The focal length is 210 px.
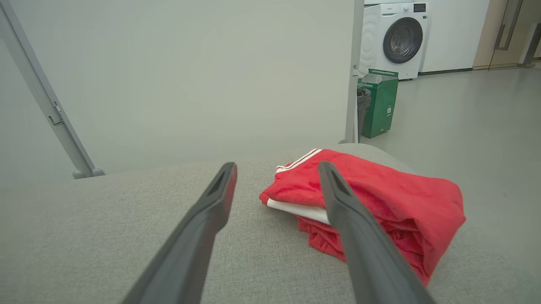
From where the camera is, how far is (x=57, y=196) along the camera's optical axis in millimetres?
347

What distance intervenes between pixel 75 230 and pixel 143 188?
0.099 m

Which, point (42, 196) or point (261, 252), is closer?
point (261, 252)

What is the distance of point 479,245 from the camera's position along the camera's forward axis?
0.712 feet

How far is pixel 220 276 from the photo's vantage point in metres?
0.208

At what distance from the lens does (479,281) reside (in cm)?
18.5

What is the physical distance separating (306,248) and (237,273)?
77mm

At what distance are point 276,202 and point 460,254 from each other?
202 millimetres

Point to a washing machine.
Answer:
(397,40)

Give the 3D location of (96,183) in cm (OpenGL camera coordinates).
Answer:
(-31.5, -5.8, -37.2)

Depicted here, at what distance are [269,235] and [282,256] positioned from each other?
0.029 metres

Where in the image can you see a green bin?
(380, 103)

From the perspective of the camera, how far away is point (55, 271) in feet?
0.722

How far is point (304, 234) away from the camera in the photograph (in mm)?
240

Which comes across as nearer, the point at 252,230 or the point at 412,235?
the point at 412,235

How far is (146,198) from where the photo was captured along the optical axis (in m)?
0.318

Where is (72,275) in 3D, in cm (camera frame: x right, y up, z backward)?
(-21.5, -13.5, -21.6)

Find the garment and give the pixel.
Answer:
[380, 198]

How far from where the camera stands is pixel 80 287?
204 mm

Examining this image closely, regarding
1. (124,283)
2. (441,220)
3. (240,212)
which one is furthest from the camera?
(240,212)
